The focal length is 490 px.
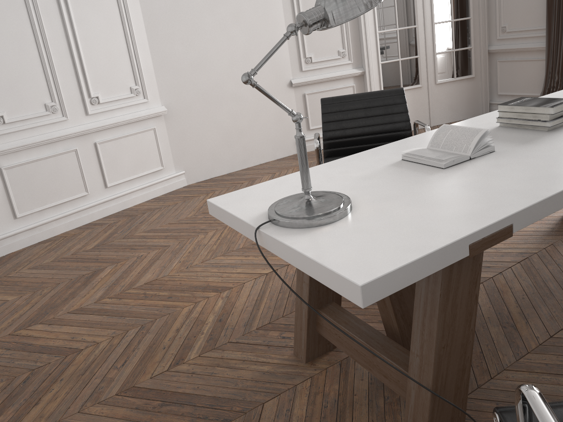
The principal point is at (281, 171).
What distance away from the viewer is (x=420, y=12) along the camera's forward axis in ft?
17.8

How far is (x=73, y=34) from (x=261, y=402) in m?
3.31

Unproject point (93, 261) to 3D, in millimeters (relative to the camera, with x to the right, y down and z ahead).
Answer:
(-1287, 619, 3330)

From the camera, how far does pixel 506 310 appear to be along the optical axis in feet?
7.05

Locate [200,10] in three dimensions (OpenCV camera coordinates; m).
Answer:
(-0.77, -1.54, 4.62)

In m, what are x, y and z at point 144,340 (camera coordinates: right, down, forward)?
(-0.66, 0.81, 2.33)

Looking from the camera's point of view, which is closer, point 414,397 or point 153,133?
point 414,397

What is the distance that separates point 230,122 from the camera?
16.3ft

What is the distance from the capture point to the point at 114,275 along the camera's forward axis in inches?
121

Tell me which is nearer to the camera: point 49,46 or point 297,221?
point 297,221

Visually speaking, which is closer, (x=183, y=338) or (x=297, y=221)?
(x=297, y=221)

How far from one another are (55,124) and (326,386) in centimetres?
309

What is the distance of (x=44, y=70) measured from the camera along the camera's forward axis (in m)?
3.80

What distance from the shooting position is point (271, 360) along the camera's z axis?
6.72 ft

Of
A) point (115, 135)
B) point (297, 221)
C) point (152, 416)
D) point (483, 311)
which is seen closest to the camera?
point (297, 221)

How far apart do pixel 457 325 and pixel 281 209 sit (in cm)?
62

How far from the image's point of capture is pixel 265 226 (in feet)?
4.89

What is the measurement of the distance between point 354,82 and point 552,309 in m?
3.73

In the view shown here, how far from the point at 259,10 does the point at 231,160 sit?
1560mm

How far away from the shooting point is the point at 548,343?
191 centimetres

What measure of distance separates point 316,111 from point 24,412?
4075mm

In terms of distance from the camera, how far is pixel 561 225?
2.86m

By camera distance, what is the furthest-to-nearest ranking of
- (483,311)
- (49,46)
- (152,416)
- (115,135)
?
1. (115,135)
2. (49,46)
3. (483,311)
4. (152,416)
